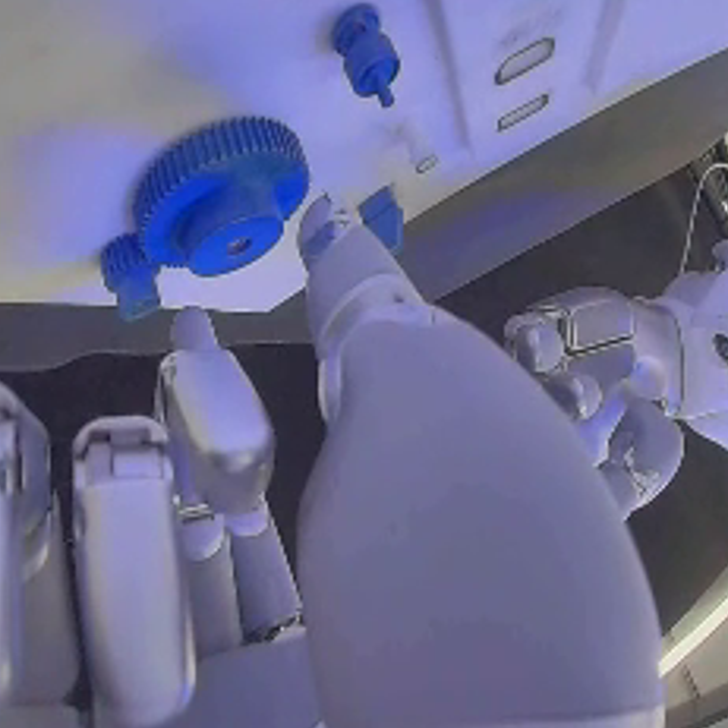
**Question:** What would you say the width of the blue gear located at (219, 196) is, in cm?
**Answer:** 5.6 cm

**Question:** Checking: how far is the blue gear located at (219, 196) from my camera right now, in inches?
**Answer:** 4.8 in

